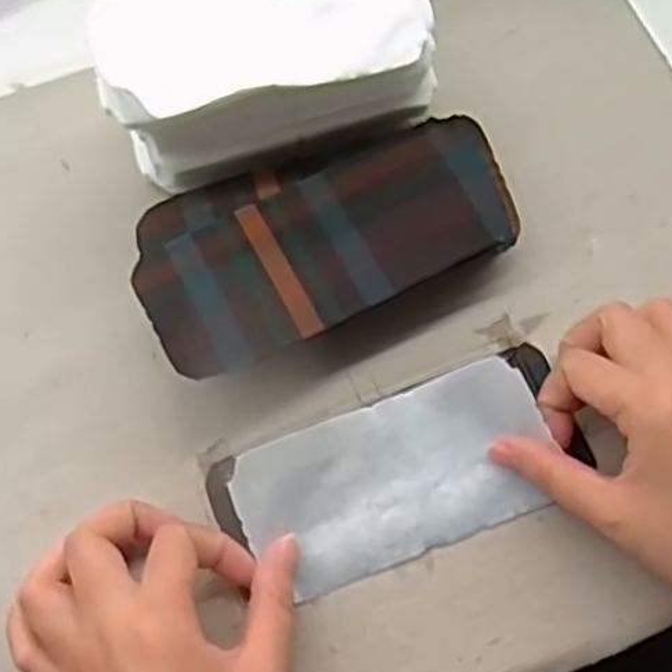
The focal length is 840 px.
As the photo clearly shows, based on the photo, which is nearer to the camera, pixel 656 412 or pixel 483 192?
pixel 656 412

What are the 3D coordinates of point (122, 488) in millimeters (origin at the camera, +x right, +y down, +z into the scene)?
(-98, 70, 387)

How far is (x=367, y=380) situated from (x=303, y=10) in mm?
173

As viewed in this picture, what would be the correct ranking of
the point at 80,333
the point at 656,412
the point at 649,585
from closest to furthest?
the point at 656,412, the point at 649,585, the point at 80,333

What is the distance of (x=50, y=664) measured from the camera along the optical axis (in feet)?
1.118

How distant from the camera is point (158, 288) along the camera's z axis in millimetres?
379

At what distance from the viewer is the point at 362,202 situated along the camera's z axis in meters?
0.396

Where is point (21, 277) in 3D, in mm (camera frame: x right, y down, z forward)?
(-161, -30, 427)

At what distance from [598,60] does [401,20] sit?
5.36 inches

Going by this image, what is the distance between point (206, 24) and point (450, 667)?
0.973 ft

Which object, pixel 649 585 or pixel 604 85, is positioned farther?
pixel 604 85

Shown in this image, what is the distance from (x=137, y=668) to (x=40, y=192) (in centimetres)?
24.8

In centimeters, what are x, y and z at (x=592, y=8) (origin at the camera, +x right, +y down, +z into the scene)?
(14.1, -18.0, 46.2)

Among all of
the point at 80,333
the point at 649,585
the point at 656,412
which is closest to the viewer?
the point at 656,412

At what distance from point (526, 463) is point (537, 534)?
34 mm

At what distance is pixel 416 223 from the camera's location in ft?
1.288

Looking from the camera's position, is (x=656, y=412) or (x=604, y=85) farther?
(x=604, y=85)

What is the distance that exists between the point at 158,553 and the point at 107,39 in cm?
22.0

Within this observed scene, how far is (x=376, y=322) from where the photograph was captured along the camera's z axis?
412mm

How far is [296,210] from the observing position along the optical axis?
393 mm

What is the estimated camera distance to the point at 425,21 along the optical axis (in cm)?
38.0

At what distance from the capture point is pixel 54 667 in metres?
0.339

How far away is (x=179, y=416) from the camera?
39.7 cm
